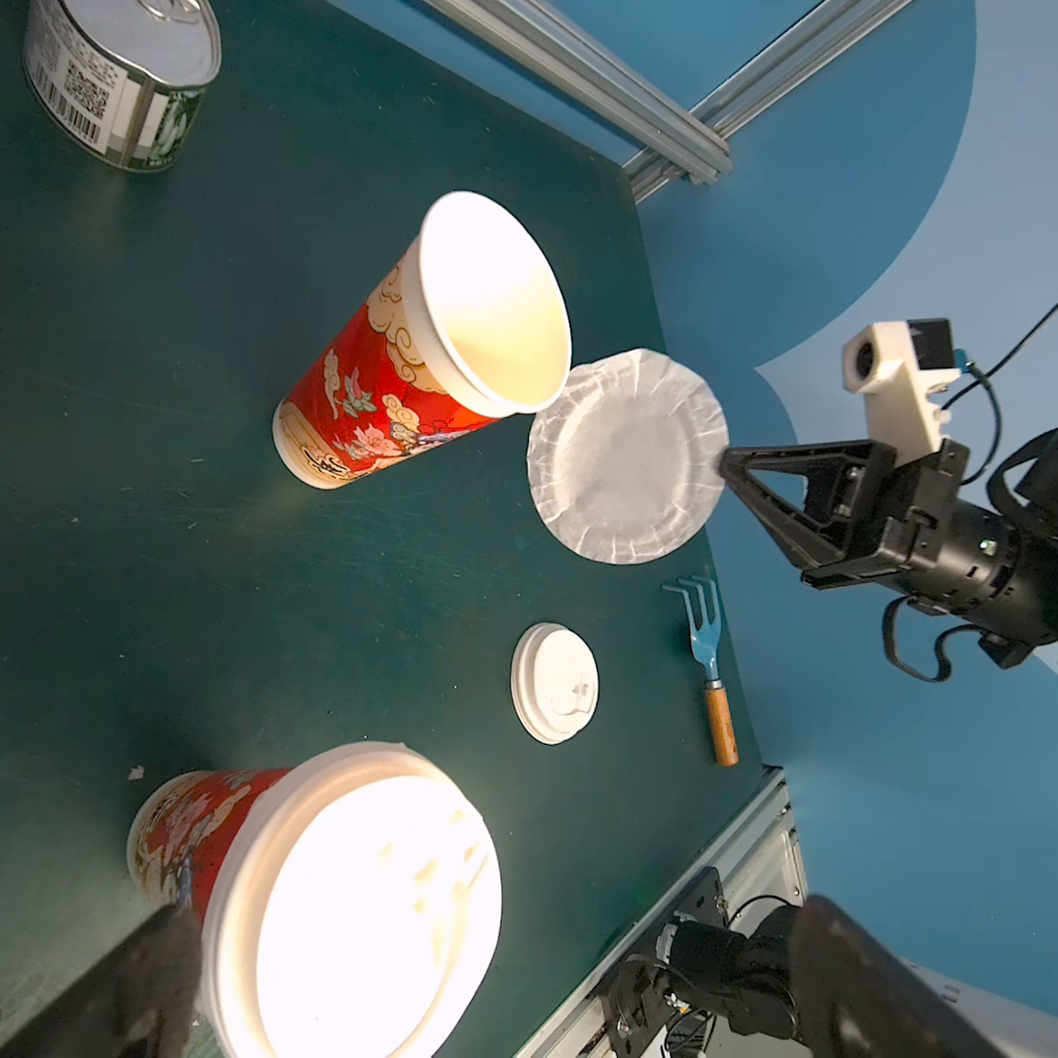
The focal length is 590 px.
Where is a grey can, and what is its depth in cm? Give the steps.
Location: (121, 60)
Edge pixels: (30, 85), (207, 85)
Size in pixels = 207 - 30 = 177 px
Real size ~ 8.6 cm
Distance = focal length * real size / size in pixels = 590 * 8.6 / 177 = 28.7 cm
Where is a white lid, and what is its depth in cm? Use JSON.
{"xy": [555, 677], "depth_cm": 46.8}
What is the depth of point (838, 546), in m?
0.319
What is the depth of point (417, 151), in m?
0.466
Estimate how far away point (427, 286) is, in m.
0.224
